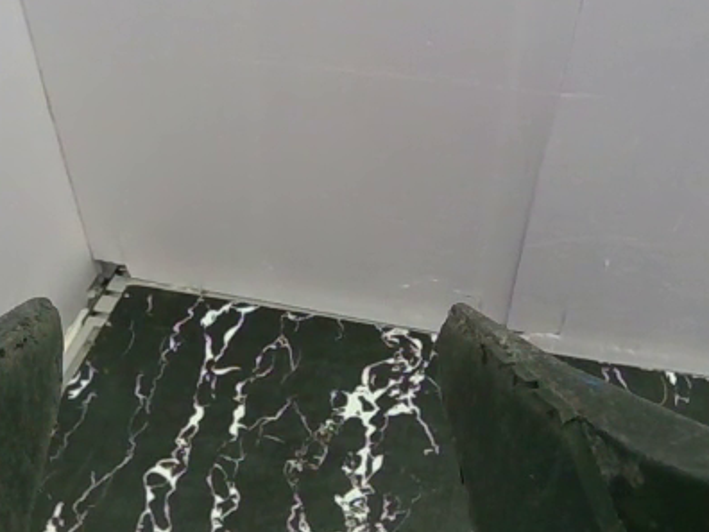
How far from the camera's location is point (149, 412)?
0.616 m

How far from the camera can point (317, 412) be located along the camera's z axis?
622 mm

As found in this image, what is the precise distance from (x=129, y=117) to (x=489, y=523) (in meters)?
0.566

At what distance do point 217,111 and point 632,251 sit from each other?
0.336 metres

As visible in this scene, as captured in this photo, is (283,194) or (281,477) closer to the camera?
(281,477)

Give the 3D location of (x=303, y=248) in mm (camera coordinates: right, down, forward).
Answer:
(-46, -16, 676)

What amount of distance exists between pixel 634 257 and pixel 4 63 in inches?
19.86

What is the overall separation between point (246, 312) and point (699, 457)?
0.636 m

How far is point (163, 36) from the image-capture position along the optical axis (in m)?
0.567

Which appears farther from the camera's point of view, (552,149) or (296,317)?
(296,317)

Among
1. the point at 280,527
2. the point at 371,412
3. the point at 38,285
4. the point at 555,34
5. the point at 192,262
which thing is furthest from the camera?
the point at 192,262

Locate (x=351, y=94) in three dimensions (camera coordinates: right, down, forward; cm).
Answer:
(-0.3, -12.6, 56.8)

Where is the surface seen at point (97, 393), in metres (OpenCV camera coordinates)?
(-0.214, 0.106, 0.629)

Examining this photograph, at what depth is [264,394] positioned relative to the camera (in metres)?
0.632

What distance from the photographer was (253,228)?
2.210 ft

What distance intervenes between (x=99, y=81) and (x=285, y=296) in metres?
0.251

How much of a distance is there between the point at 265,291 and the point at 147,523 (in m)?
0.242

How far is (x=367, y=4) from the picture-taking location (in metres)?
0.521

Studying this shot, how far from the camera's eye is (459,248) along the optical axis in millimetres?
640

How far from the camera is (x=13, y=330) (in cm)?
11.8

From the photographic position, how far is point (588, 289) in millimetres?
642

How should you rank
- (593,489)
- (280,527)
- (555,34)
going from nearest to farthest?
1. (593,489)
2. (555,34)
3. (280,527)

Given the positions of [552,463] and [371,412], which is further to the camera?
[371,412]
